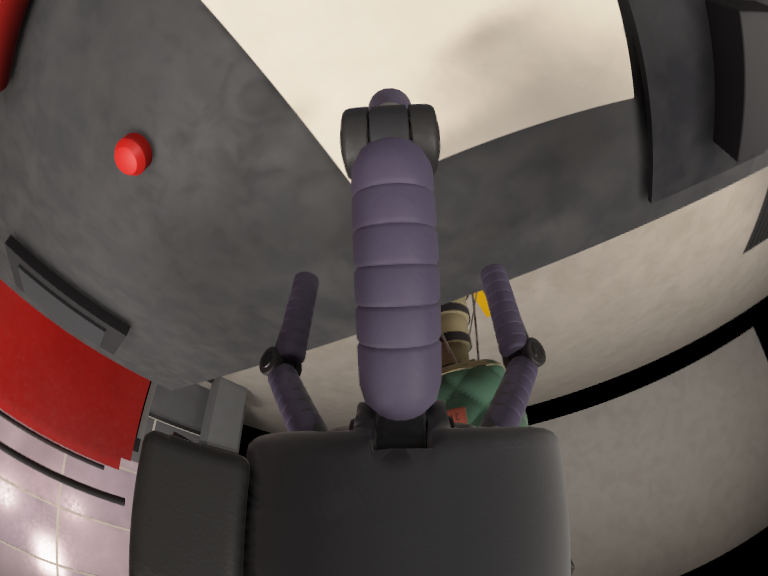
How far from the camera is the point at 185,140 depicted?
0.540 ft

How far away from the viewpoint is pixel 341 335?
0.378 m

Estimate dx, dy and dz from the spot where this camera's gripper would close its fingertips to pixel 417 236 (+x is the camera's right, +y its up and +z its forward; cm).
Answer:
(-0.1, -1.8, -8.9)

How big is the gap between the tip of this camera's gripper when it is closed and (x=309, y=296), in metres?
0.053

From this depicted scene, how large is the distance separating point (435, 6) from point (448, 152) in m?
0.095

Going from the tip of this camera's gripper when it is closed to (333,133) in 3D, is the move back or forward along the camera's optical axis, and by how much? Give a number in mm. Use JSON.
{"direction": "forward", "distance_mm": 36}

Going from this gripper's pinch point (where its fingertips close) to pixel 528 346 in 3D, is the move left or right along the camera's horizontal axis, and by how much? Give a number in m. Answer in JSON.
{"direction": "right", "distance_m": 0.056}

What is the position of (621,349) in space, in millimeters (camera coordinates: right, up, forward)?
(2732, -707, 2575)

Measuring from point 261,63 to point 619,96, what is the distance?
0.230 m

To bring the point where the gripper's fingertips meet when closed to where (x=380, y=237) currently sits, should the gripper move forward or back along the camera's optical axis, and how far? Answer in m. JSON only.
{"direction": "back", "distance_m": 0.089}

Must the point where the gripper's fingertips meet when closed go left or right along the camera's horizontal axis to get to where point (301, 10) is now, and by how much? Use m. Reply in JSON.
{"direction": "left", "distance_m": 0.050}

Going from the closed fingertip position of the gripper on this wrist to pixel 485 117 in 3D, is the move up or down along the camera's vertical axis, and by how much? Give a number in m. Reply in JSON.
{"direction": "up", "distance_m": 0.080}

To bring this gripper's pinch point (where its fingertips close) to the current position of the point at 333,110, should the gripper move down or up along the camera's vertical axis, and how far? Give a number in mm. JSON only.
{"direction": "up", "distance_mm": 82}

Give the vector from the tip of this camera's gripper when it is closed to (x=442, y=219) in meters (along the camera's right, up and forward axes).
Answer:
(0.041, 0.030, 0.100)

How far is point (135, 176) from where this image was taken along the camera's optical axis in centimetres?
18.0

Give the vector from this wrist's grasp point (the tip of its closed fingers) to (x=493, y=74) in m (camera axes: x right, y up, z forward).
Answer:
(0.057, 0.099, 0.001)

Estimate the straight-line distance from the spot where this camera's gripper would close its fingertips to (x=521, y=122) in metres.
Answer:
0.117

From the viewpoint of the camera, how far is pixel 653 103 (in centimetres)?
11.6

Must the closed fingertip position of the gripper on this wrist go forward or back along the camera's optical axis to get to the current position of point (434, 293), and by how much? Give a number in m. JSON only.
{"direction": "back", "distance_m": 0.087}

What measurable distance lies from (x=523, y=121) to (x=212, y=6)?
0.663 feet
